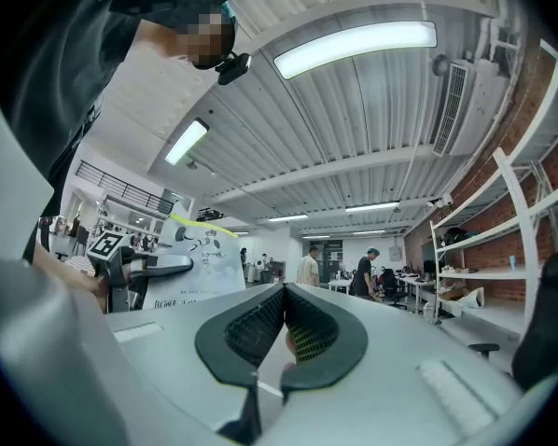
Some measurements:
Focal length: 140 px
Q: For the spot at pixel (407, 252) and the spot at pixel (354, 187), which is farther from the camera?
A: the spot at pixel (407, 252)
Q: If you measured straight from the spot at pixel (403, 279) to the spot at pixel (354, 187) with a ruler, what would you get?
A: around 3.60 m
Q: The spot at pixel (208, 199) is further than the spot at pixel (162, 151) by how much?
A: around 1.80 m
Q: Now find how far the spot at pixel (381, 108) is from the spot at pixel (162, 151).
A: around 3.55 m
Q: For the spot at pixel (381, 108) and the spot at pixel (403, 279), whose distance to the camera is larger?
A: the spot at pixel (403, 279)
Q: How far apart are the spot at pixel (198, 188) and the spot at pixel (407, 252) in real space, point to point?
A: around 7.65 m
